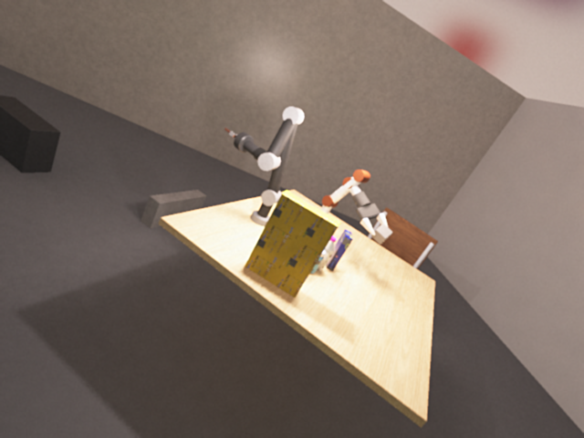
further back: the surface at (13,187) or the box located at (291,243) ... The surface at (13,187)
further back: the surface at (362,363) or the surface at (267,198) ... The surface at (267,198)
further back: the surface at (284,285) or the surface at (261,161) ... The surface at (261,161)
viewer distance to the surface at (119,415) ... 4.2 ft
camera range to the surface at (258,219) ... 5.1 ft
the box located at (291,243) to the surface at (13,187) straight line ... 6.5 ft
distance the surface at (261,161) to the surface at (267,198) ... 0.7 ft
Euclidean the surface at (258,219)–the surface at (362,363) ... 2.5 ft
